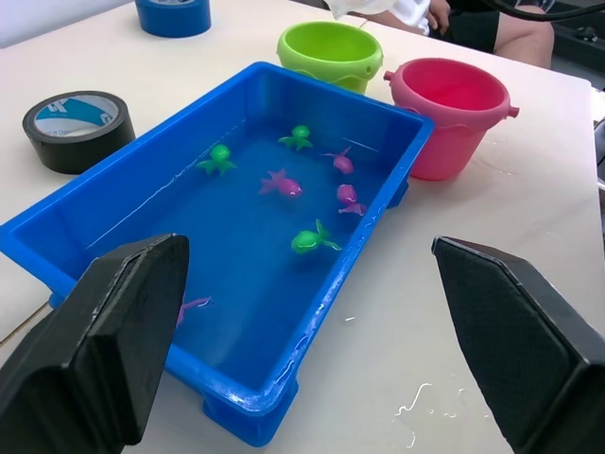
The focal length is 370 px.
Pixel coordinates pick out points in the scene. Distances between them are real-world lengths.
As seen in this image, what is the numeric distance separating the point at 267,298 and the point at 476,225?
0.754 feet

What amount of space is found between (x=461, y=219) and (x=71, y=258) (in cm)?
34.4

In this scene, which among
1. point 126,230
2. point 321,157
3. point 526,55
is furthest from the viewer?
point 526,55

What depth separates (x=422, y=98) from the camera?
0.34 m

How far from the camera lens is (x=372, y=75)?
1.356ft

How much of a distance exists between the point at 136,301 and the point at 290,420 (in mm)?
196

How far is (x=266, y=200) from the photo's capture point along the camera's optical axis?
1.100 feet

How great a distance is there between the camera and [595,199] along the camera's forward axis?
420mm

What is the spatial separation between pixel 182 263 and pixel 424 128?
29.0 cm

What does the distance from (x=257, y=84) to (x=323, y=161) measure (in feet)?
0.36

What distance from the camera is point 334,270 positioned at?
0.718ft

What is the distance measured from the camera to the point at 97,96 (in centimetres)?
38.0

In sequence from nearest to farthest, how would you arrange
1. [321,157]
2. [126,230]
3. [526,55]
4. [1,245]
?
[1,245]
[126,230]
[321,157]
[526,55]

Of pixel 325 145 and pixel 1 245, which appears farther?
pixel 325 145

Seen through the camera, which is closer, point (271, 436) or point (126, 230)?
point (271, 436)

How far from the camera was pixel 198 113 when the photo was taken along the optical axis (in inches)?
12.99

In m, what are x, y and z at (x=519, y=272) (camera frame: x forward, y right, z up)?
(0.071, 0.042, -0.009)

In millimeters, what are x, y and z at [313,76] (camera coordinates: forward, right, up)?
(386, 12, 156)

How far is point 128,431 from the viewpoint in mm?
66

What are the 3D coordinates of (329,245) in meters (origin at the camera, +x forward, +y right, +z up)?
(0.302, 0.022, -0.016)

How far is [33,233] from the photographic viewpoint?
229mm

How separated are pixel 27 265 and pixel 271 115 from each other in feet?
0.91

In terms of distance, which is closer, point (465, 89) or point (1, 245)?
point (1, 245)
